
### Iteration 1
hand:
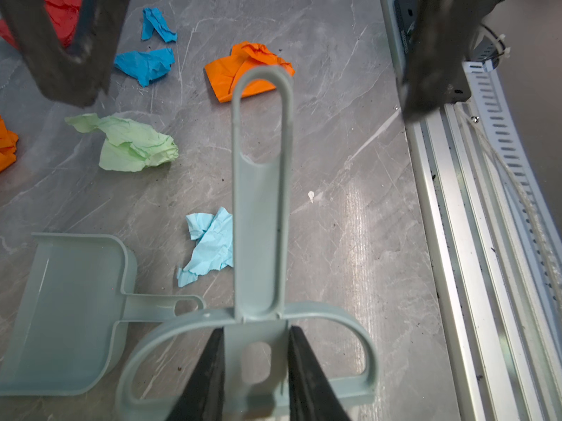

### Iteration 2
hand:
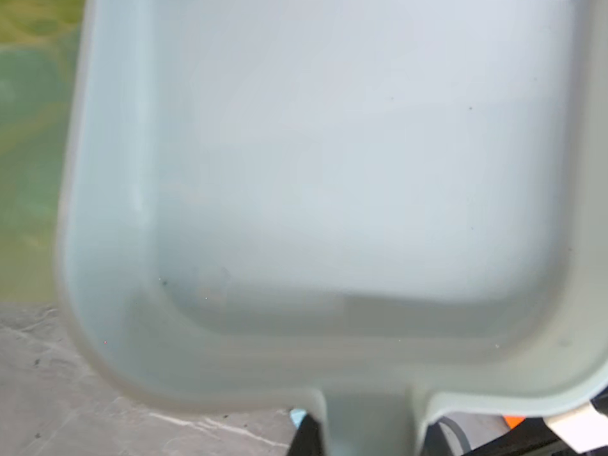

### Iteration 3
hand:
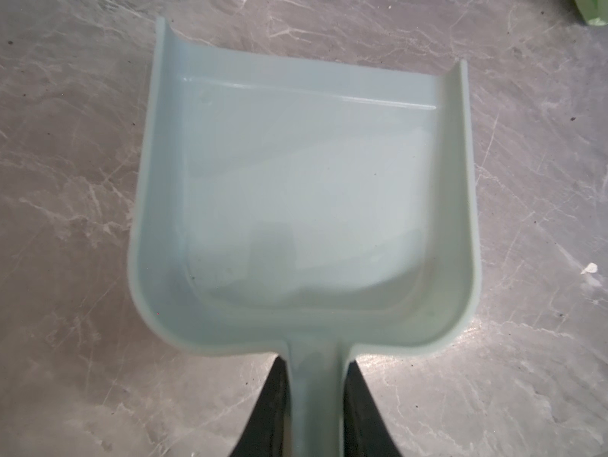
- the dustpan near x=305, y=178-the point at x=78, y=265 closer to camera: The dustpan near x=305, y=178.
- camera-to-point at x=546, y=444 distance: 17.6 centimetres.
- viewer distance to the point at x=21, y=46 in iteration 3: 16.5 centimetres.
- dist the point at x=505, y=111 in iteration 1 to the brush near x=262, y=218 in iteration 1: 41.2 centimetres.
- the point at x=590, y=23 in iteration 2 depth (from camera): 10.1 centimetres.
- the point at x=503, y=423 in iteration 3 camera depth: 17.5 centimetres.
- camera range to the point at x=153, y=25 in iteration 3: 16.8 centimetres.
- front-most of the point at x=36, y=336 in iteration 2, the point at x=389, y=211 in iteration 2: The point at x=389, y=211 in iteration 2.
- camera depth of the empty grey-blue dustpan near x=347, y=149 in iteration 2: 10.8 centimetres.
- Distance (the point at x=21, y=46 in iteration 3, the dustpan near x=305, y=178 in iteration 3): 20.4 centimetres.
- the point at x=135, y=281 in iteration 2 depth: 10.6 centimetres.
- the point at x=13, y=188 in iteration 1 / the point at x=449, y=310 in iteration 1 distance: 47.7 centimetres.
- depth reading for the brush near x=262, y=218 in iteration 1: 8.0 centimetres.
